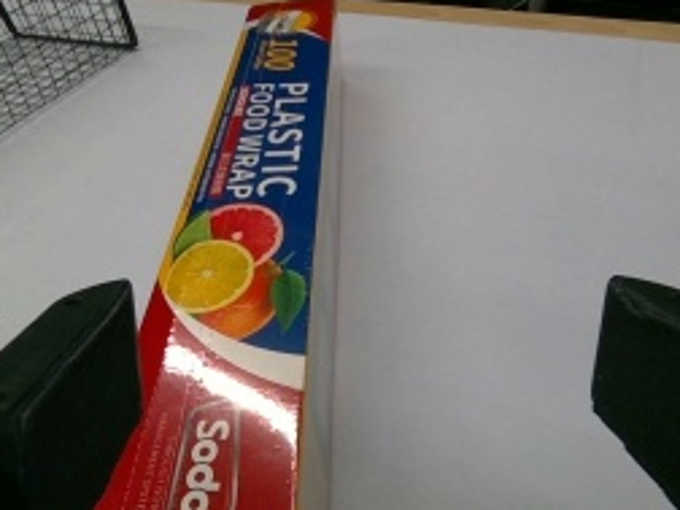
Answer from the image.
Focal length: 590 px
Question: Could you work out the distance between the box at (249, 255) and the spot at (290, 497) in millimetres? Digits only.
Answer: 81

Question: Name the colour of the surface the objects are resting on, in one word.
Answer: white

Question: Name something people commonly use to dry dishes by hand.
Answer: a dish towel

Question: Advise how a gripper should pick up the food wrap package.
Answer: Grip it across its narrow width near the middle, gently enough not to crush the cardboard.

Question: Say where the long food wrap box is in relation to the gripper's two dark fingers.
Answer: between them, nearer the left one

